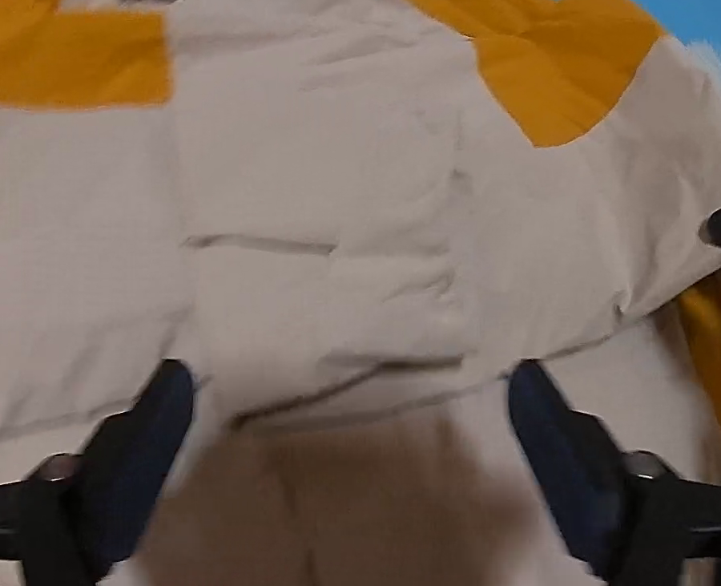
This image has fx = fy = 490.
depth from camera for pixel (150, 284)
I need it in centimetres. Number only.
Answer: 19.9
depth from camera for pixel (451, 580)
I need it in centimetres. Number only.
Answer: 17.7
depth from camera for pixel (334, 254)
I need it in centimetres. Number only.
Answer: 22.3
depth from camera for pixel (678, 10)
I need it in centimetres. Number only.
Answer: 43.7
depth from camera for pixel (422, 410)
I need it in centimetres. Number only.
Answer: 20.4
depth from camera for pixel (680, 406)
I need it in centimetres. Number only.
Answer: 22.7
